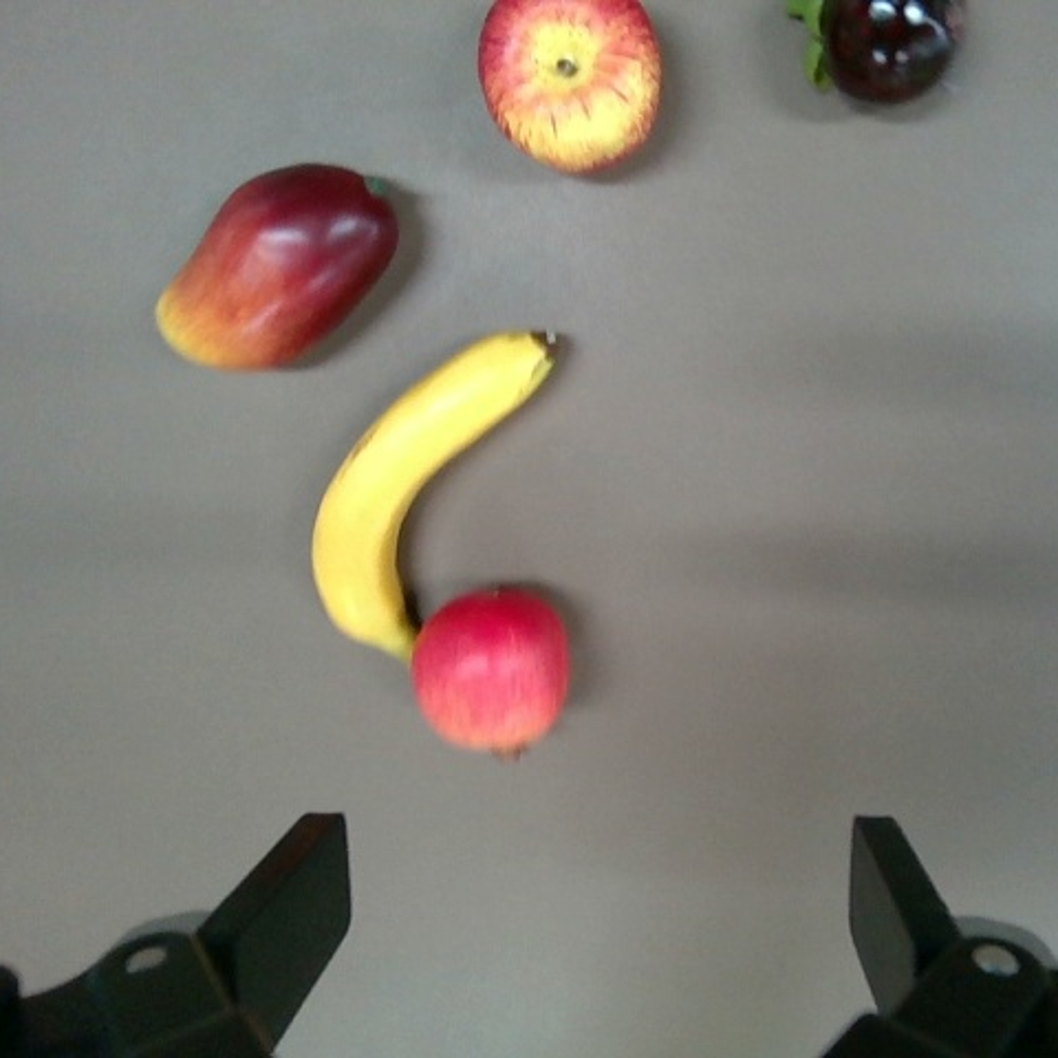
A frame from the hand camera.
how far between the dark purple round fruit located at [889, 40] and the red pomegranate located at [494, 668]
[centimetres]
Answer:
approximately 31.0 centimetres
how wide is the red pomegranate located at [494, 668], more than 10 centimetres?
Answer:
nope
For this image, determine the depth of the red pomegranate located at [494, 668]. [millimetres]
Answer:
approximately 398 millimetres
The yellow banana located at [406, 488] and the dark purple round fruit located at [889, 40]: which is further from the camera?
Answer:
the yellow banana
